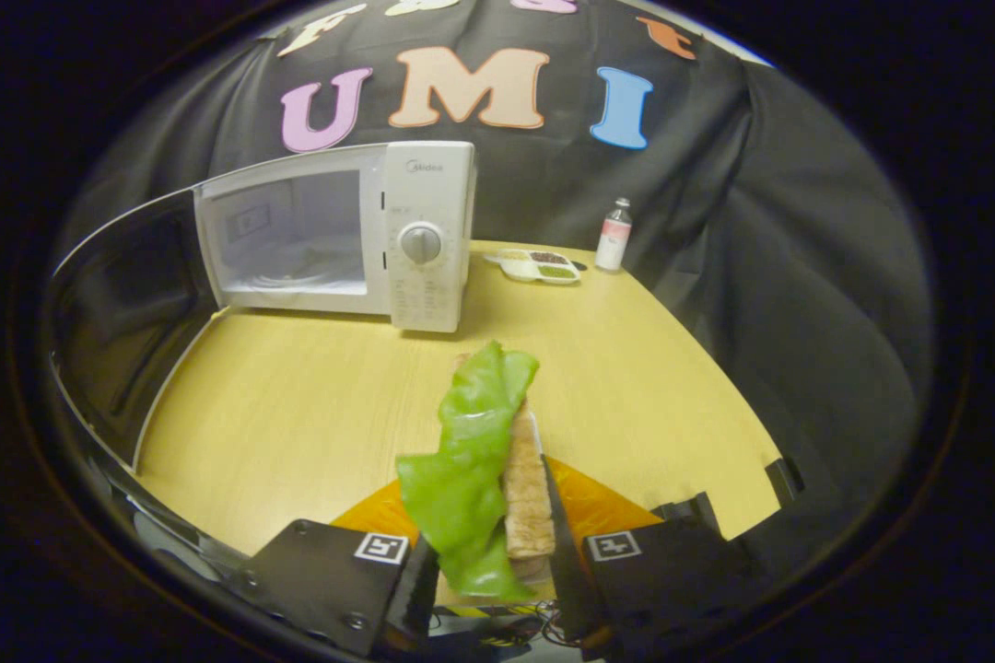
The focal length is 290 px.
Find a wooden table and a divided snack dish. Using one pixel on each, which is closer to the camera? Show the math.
Wooden table: at (287, 404), depth ≈ 24.7 cm
Divided snack dish: at (536, 268), depth ≈ 57.0 cm
Compare the depths: 24.7 < 57.0
Answer: wooden table
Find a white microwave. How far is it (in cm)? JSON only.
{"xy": [334, 239], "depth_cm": 33.8}
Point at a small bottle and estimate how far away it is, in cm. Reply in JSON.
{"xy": [612, 238], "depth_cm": 58.3}
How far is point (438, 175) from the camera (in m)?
0.24
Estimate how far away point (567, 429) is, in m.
0.27
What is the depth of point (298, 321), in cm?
36.3
